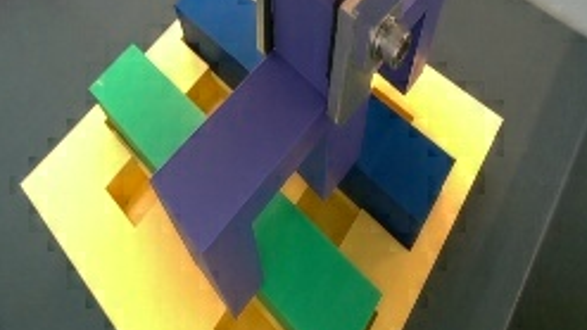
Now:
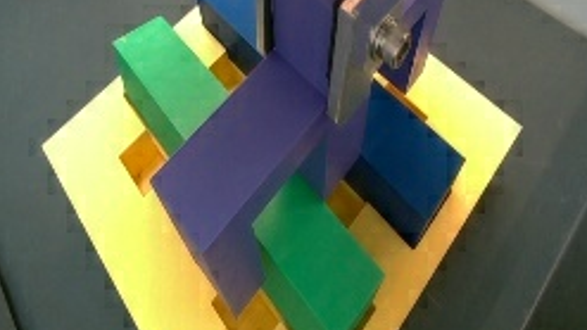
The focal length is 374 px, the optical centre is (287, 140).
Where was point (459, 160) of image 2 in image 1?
[450, 161]
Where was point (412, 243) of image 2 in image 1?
[408, 244]
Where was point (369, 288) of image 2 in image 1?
[375, 300]
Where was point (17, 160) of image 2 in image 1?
out of view
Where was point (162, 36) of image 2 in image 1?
[144, 60]
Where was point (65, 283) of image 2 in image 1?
[54, 323]
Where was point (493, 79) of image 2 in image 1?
[470, 70]
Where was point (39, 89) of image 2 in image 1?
[9, 120]
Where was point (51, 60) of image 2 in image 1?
[20, 88]
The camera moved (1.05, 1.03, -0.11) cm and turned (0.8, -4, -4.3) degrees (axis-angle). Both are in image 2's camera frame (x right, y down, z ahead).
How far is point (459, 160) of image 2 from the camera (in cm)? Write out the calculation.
Match in image 1: (450, 161)
Lens distortion: small
Corrected for the turn = (450, 161) rotated by (-0.8, 4, 4.3) degrees = (480, 181)
Parallax in x = 480 − 459 = 21 px
Pixels from centre = 480 − 287 = 193 px
Depth = (focal length × move right − pixels from centre × move ahead) ÷ parallax = (374 × 1.05 − 193 × (-0.11)) ÷ 21 = (392.7 − (-21.23)) ÷ 21 = 413.93 ÷ 21 = 19.7 cm
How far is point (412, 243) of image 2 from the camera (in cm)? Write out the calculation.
Match in image 1: (408, 244)
Lens distortion: small, but non-square pixels can throw off triangulation
Depth ≈ 21.0 cm
